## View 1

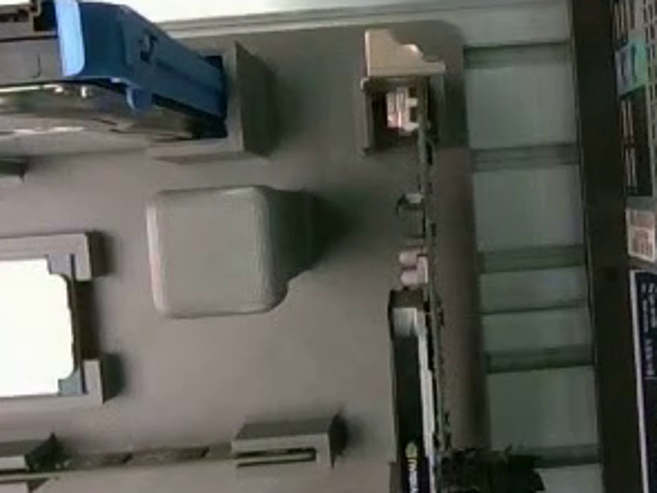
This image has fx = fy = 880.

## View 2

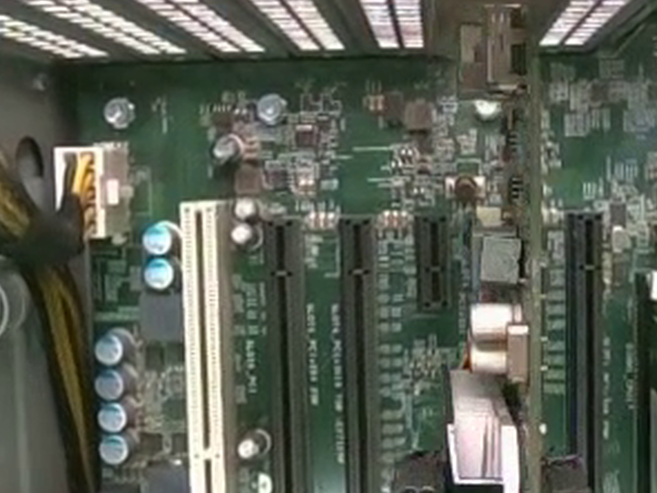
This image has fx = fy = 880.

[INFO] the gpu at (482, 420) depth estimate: 14.3 cm
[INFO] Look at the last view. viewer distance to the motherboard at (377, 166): 23.9 cm
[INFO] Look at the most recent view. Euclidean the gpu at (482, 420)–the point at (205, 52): 12.9 cm
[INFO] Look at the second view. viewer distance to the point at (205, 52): 22.9 cm
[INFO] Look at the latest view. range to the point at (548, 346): 23.5 cm
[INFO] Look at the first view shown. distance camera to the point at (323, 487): 33.9 cm
